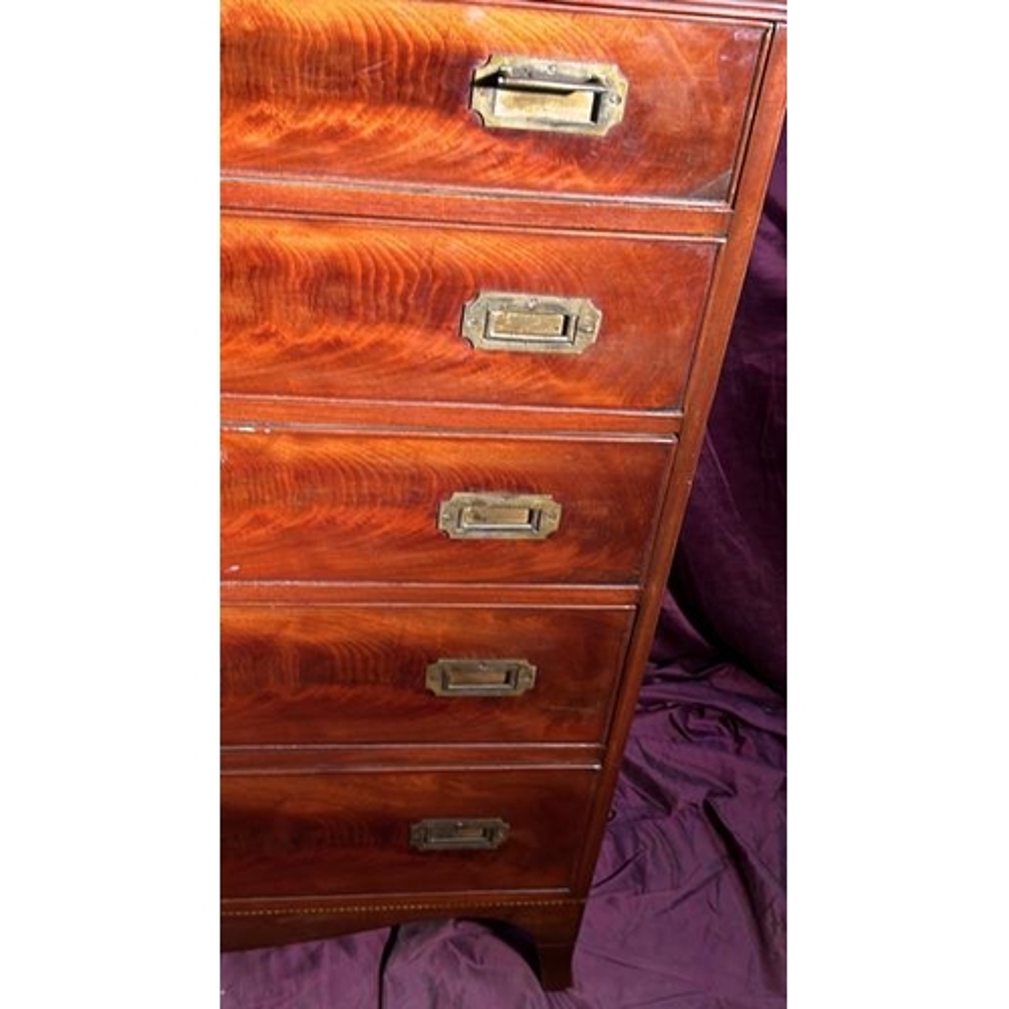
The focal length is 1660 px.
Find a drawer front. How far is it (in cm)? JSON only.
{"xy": [426, 297], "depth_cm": 113.0}
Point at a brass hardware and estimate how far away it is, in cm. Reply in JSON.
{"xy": [549, 95], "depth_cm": 105.6}
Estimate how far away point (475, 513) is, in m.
1.23
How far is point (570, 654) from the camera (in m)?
1.31
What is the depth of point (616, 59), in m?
1.05
